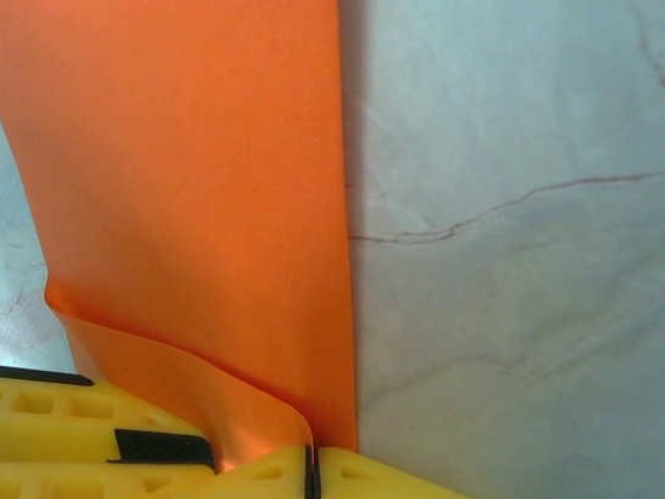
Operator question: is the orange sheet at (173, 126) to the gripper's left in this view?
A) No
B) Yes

B)

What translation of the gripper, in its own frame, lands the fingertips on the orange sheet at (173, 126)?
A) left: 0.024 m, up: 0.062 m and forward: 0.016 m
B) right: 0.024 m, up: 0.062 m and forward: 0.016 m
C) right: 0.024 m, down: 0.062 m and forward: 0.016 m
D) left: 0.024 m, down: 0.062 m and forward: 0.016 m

A)

